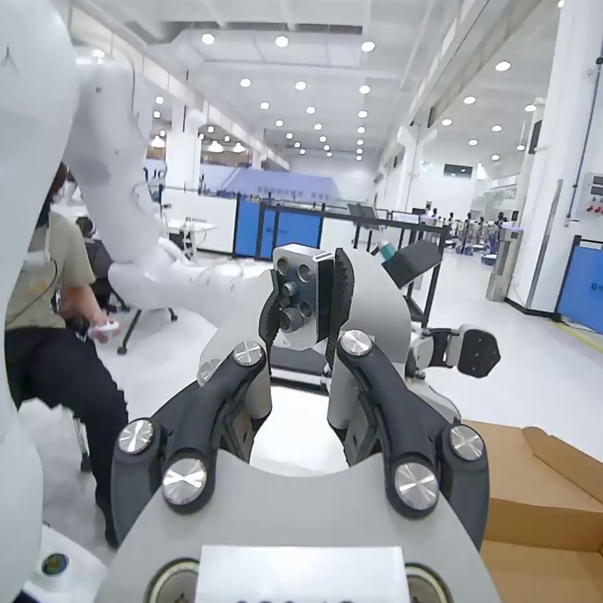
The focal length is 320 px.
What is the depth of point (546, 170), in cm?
341.5
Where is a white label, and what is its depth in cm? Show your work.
Pixel: (242, 584)
Opposite edges: (197, 584), (406, 584)
Apparent size = 406 - 197 = 209 px
Actual size: about 3.2 cm
Distance from the camera = focal length * actual size / apparent size = 320 * 3.2 / 209 = 4.9 cm
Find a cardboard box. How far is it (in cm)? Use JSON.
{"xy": [557, 552], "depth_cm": 39.8}
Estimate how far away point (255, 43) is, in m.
4.876
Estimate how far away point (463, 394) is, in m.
2.028
